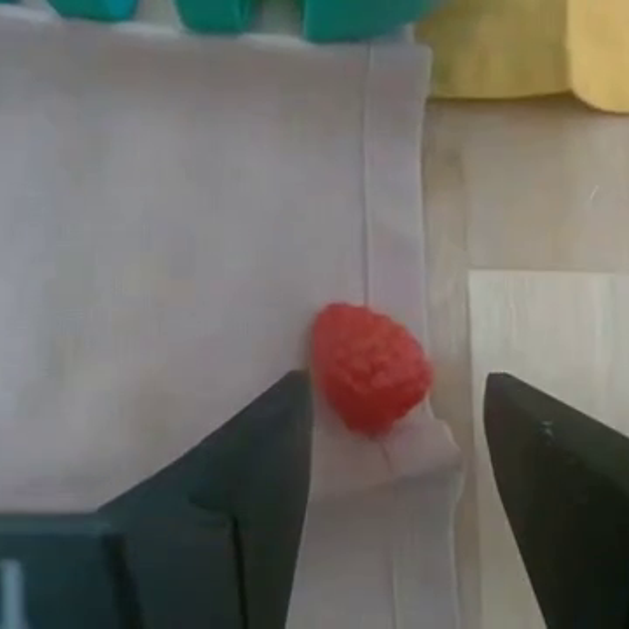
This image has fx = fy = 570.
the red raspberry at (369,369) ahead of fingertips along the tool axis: 0.7 cm
